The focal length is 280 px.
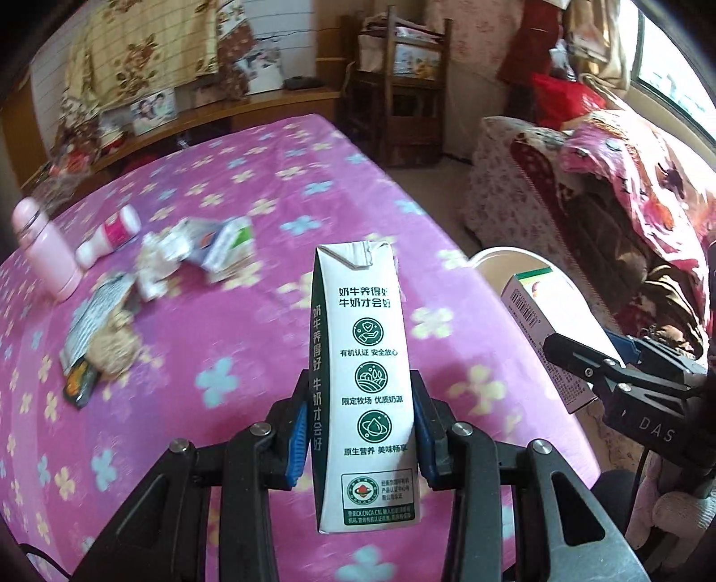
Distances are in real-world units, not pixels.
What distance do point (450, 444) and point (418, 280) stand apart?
20.6 cm

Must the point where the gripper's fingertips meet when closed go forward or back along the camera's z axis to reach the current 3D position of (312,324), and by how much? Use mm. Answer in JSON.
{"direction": "back", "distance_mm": 24}

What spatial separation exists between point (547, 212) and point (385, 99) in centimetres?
92.5

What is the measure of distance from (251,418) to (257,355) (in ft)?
0.171

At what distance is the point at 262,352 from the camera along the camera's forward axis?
21.1cm

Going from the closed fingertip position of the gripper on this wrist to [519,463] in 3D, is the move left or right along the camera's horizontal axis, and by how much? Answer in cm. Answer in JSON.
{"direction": "right", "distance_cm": 4.9}

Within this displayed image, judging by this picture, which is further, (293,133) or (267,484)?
(293,133)

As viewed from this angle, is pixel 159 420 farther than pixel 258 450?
Yes

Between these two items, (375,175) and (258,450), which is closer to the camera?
(258,450)

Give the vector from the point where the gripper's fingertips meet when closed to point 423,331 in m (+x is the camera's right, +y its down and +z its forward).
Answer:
(0.057, -0.014, 0.100)

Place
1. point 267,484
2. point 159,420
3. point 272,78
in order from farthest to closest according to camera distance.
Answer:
point 272,78
point 159,420
point 267,484

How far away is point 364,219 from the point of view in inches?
12.49

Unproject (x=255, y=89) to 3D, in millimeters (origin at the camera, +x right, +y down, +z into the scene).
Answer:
(-551, -1181, 1065)

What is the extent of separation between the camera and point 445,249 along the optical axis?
29.5 centimetres

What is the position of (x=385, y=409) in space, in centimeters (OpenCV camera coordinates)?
(0.9, 3.4, 8.8)

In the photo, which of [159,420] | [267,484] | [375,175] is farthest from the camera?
[375,175]

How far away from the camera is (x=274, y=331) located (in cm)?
22.3

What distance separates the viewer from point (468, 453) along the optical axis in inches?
2.51

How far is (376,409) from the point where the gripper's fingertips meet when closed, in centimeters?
4.3

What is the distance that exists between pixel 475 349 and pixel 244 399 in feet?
0.633

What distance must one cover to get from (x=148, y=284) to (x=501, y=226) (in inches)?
36.55

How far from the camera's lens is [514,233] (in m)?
0.738

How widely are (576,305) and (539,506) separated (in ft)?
0.527

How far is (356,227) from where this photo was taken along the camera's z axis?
308 millimetres

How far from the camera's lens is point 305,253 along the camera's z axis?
279 millimetres

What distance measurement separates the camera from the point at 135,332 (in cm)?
21.1

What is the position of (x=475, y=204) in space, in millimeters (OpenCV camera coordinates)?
(430, -375, 885)
